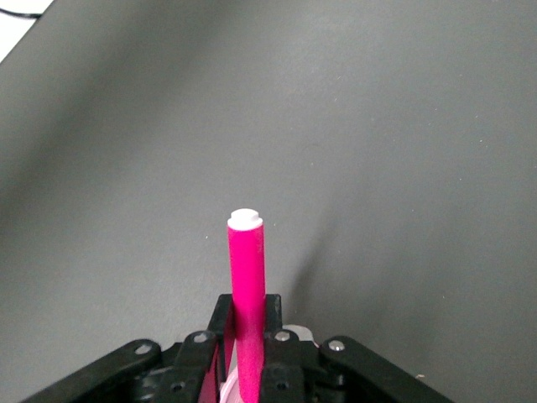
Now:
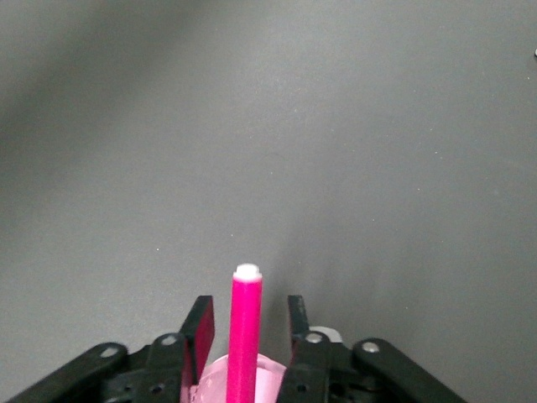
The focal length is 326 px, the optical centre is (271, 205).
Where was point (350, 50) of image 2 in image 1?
[393, 33]
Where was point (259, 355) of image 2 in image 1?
hidden
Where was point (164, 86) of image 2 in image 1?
[208, 78]
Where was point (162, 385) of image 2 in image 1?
on the gripper
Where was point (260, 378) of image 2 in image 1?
hidden
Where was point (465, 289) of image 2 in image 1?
[505, 280]
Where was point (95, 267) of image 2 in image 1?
[152, 253]
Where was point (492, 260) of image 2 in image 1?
out of view
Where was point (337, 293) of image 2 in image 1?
[375, 281]
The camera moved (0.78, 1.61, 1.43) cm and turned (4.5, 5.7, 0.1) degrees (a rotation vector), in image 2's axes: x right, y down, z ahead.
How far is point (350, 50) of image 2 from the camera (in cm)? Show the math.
Same point in image 1: (393, 33)
Lens distortion: small
With the camera's turn undone = (393, 33) rotated by (-4.5, -5.7, -0.1) degrees = (353, 69)
Shift in y = 69 − 50 = 19 px
Pixels from centre = 69 − 205 = -136 px
Depth = (focal length × move down − pixels from centre × move ahead) / shift = (326 × 1.61 − (-136) × 1.43) / 19 = (524.86 − (-194.48)) / 19 = 719.34 / 19 = 37.9 cm
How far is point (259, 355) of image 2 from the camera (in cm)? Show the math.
Same point in image 1: hidden, so can't triangulate
Depth ≈ 25.8 cm
